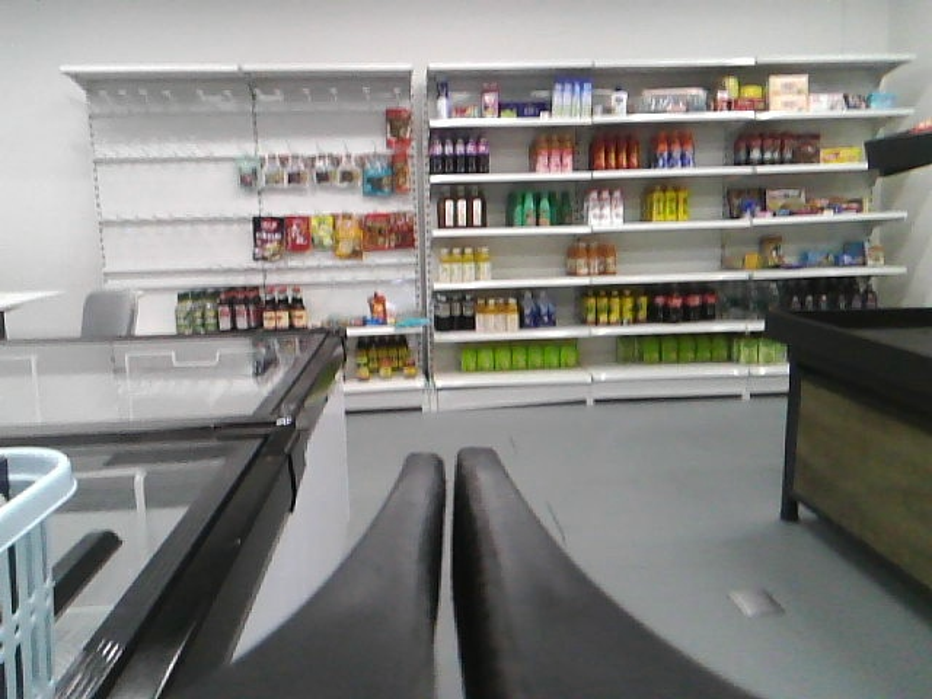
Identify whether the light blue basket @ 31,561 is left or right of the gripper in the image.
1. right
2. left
2.
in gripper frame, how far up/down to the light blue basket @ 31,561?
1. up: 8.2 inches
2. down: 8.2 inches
2.
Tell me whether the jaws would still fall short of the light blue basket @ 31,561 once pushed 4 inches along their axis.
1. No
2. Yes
2.
